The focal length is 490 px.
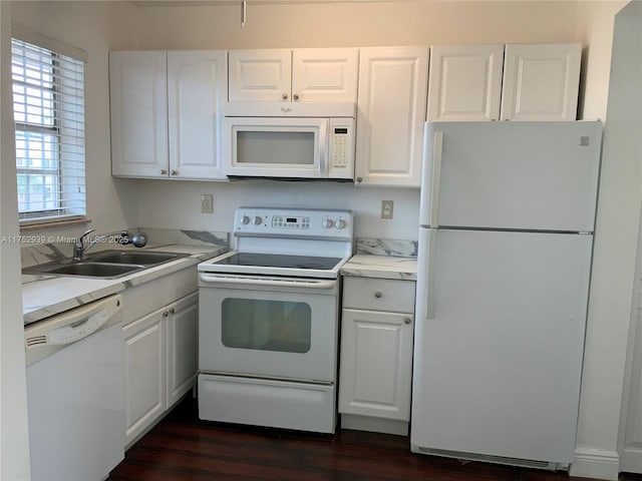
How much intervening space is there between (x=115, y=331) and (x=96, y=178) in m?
1.14

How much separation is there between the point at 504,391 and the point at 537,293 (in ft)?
1.57

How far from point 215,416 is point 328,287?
94 cm

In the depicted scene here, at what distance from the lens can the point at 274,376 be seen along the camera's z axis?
2.51 meters

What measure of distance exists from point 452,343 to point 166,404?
4.85 feet

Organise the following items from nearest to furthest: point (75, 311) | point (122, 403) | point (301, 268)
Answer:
point (75, 311), point (122, 403), point (301, 268)

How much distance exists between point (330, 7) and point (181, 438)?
8.26 ft

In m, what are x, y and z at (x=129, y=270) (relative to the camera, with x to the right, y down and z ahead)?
(-0.95, 0.15, 2.44)

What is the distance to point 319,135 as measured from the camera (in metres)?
2.60

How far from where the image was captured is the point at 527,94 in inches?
98.0

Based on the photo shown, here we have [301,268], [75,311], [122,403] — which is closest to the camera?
[75,311]

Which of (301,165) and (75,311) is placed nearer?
(75,311)

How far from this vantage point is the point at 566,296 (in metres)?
2.15

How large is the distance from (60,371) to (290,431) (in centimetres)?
128

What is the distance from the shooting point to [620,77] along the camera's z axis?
207cm

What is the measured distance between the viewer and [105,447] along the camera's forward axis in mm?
1973

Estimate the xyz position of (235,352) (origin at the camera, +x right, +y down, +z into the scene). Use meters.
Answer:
(-0.44, 0.58, 2.54)

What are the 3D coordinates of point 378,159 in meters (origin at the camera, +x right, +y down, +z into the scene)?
(0.32, -0.44, 2.67)

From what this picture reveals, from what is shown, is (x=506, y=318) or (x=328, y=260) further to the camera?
(x=328, y=260)

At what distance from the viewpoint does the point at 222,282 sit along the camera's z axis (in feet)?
8.16

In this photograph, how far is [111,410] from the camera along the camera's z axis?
200 centimetres

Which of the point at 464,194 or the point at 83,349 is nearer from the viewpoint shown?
the point at 83,349

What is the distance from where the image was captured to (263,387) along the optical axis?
2.53 meters
